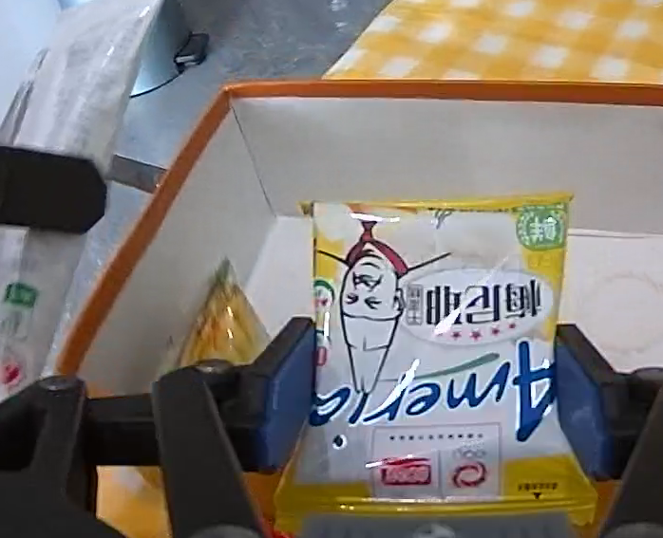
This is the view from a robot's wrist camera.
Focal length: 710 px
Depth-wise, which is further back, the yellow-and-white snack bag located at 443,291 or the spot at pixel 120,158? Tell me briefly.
Farther: the spot at pixel 120,158
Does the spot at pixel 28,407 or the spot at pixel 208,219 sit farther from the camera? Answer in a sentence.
That's the spot at pixel 208,219.
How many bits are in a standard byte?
Eight
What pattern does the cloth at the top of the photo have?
Checked (gingham)
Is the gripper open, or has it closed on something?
The gripper's jaws are set apart, with a snack packet between them.
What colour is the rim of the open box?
Orange-brown
